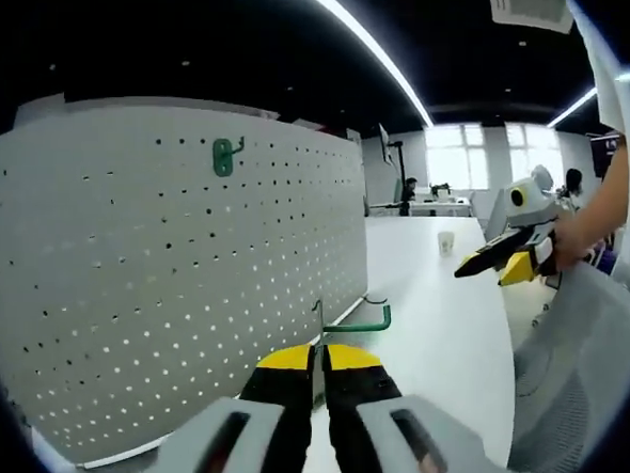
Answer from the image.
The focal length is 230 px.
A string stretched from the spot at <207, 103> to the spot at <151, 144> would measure 3.2 meters.
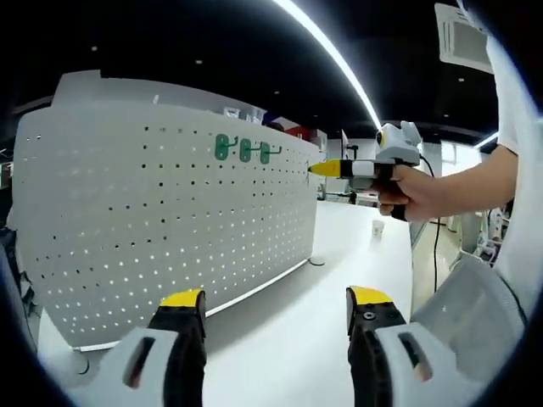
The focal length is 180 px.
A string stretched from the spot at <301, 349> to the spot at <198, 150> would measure 0.4 meters.
